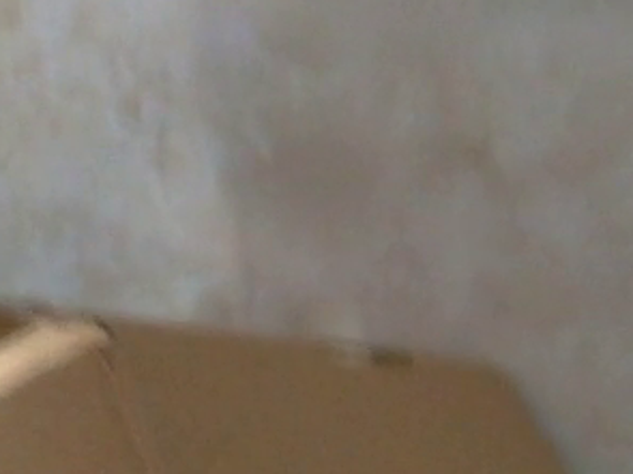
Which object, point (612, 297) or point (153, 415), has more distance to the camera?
point (612, 297)
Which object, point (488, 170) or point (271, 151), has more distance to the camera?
point (271, 151)
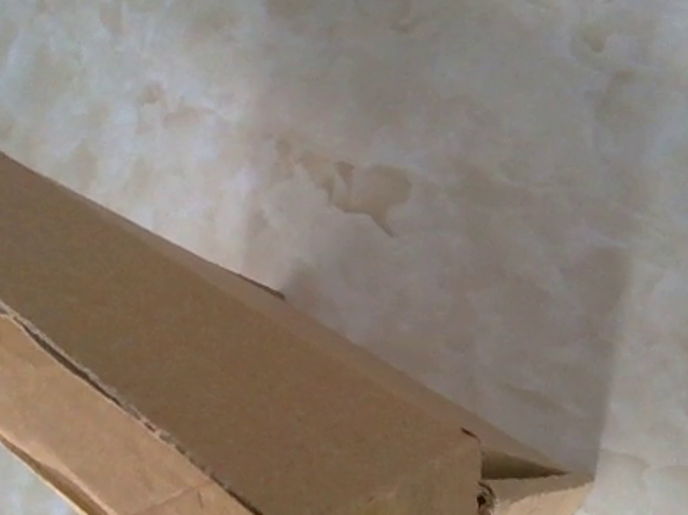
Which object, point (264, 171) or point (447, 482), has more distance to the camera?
point (264, 171)
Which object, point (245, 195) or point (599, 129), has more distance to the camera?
point (245, 195)
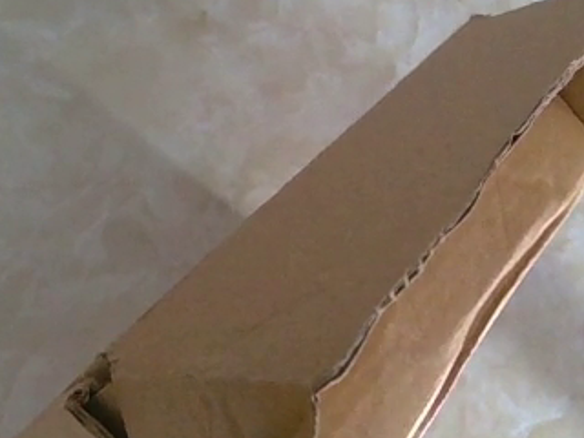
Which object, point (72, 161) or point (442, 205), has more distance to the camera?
point (72, 161)
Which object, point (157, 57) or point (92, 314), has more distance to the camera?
point (157, 57)
